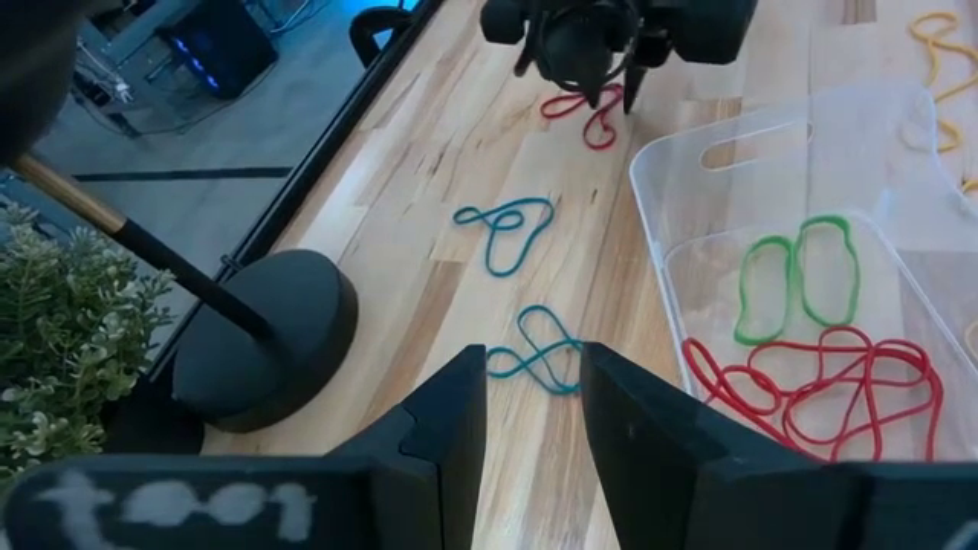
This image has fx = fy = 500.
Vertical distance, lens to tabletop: 27 centimeters
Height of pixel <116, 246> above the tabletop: 13 centimeters
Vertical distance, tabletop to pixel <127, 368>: 11 centimeters
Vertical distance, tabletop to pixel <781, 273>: 0 centimeters
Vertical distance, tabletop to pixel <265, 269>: 3 centimeters
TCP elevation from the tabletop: 17 centimeters
